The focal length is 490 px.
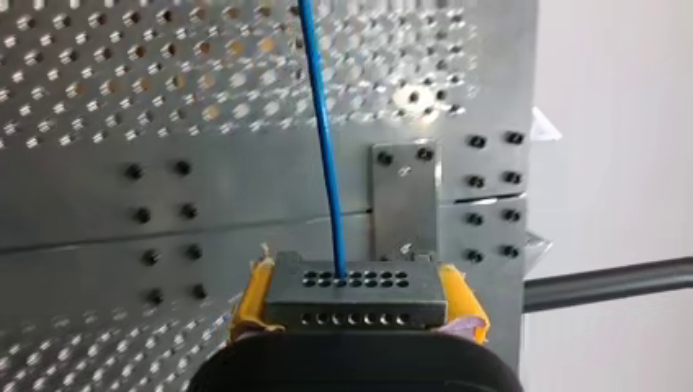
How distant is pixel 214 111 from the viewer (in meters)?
0.33

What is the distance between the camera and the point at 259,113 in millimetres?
333

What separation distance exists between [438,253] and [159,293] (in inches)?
8.22

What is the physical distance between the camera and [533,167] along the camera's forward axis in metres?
0.41

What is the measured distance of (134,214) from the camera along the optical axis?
1.101 feet

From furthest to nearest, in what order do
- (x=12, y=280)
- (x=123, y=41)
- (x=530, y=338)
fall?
1. (x=530, y=338)
2. (x=12, y=280)
3. (x=123, y=41)

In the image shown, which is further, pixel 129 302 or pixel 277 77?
pixel 129 302

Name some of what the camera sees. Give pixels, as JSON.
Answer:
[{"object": "blue cable", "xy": [324, 138]}, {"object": "grey connector", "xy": [357, 299]}]

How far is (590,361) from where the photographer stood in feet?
1.60

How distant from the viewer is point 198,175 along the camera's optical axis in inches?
13.25

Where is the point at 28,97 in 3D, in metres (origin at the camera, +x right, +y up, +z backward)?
(-0.198, 0.070, -0.306)

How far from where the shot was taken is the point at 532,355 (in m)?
0.47

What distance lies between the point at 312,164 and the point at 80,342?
209 millimetres

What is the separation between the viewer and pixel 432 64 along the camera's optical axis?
0.34 metres

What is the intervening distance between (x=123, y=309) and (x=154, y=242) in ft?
0.18

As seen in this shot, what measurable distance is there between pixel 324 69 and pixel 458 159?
119 millimetres

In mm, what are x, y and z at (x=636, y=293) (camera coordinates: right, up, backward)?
(270, -78, -463)

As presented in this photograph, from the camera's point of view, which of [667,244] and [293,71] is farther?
[667,244]
